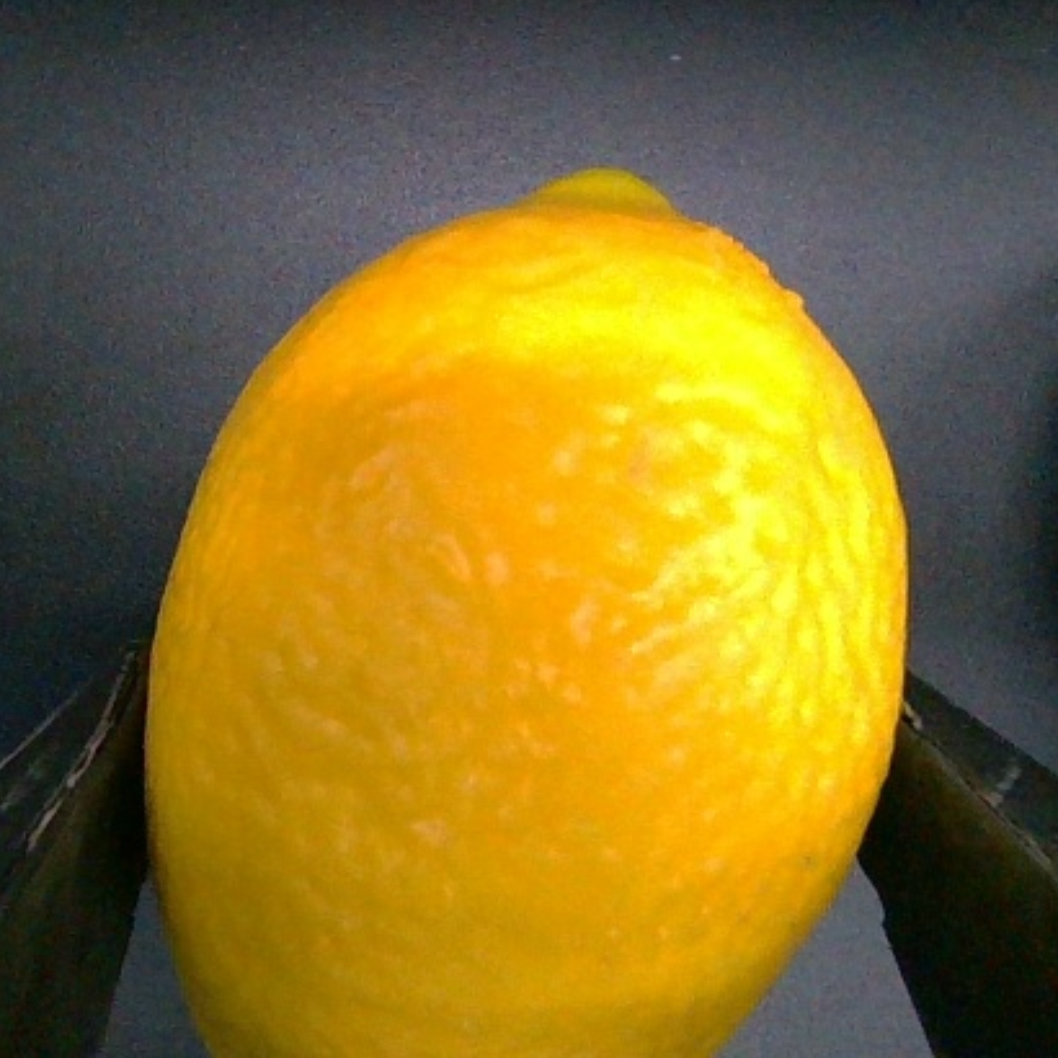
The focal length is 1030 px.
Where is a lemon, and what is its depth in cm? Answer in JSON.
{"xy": [530, 620], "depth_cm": 6.4}
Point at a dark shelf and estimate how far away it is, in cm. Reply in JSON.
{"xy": [352, 55], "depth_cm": 13.4}
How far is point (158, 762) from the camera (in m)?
0.08
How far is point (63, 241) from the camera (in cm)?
13.3
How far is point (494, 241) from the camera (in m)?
0.07
